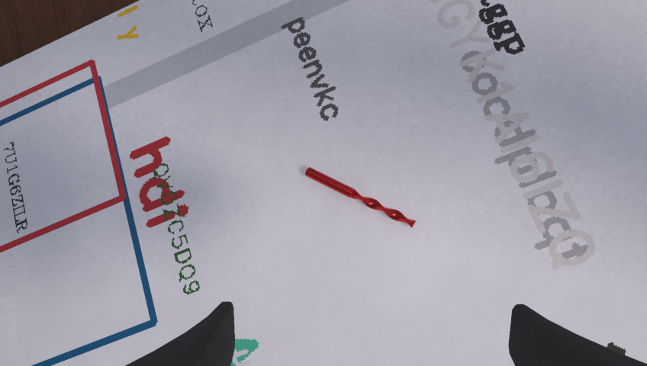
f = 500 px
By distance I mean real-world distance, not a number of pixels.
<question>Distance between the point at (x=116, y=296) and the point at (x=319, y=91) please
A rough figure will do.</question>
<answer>~6 in</answer>
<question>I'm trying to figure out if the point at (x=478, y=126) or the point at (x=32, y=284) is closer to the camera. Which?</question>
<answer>the point at (x=478, y=126)</answer>
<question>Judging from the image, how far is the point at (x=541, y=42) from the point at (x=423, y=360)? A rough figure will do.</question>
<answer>roughly 6 in</answer>
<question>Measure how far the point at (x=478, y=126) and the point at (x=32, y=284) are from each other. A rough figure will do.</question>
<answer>Somewhere around 10 in.</answer>
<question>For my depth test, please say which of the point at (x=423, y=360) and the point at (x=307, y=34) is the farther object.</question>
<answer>My answer is the point at (x=307, y=34).</answer>
